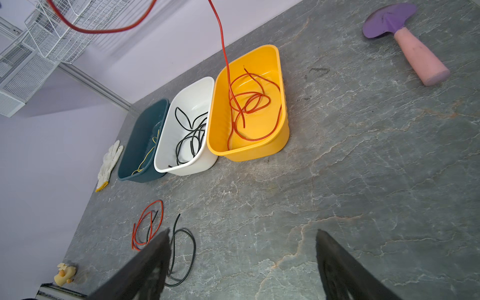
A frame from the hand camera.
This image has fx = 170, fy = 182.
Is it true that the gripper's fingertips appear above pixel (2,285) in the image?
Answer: yes
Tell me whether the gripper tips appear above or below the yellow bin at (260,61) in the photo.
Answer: below
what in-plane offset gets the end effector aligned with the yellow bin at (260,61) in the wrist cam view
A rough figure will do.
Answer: 5 cm right, 7 cm up
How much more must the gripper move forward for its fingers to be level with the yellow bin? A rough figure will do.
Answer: 38 cm
